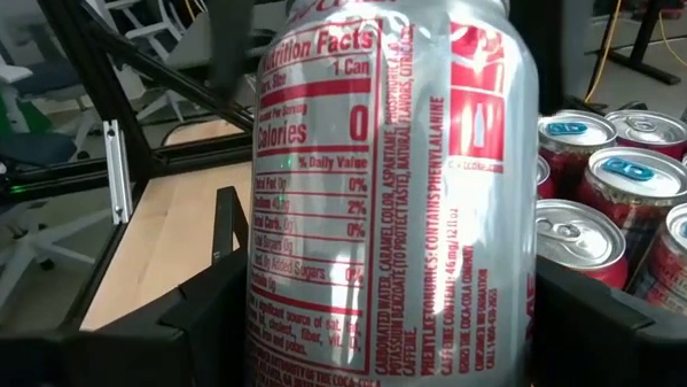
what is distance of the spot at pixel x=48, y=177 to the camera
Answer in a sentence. From the lens, the spot at pixel x=48, y=177 is about 62.4 cm away.
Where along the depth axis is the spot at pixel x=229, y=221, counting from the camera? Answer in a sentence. The scene depth at the spot at pixel x=229, y=221 is 22.0 cm.
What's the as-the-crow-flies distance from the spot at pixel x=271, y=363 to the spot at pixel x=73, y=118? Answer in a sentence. Between the spot at pixel x=271, y=363 and the spot at pixel x=73, y=118, the distance is 317.2 cm.
